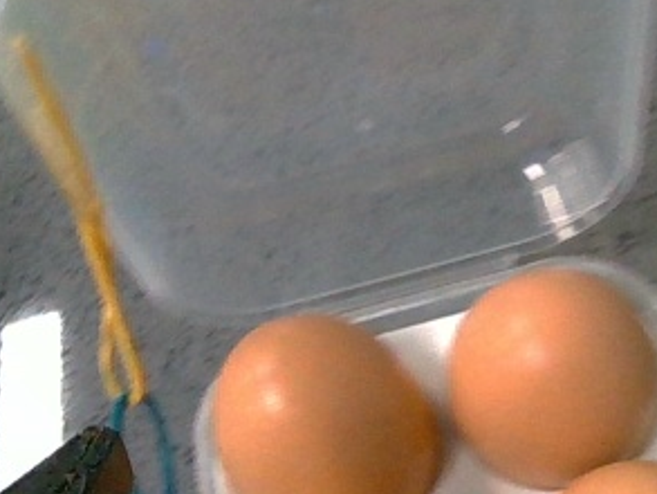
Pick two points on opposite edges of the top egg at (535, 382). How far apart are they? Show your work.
Real size: about 3.9 cm
Endpoints: (456, 417), (647, 334)
Size in the image = sqrt((647 - 456)^2 + (417 - 334)^2) = 208 px
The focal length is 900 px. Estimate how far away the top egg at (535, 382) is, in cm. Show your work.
Depth = focal length * real size / size in the image = 900 * 3.9 / 208 = 16.9 cm
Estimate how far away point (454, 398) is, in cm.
17.2
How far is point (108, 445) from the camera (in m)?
0.095
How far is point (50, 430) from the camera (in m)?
0.235
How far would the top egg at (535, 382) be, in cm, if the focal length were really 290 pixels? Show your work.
Depth = focal length * real size / size in the image = 290 * 3.9 / 208 = 5.4 cm
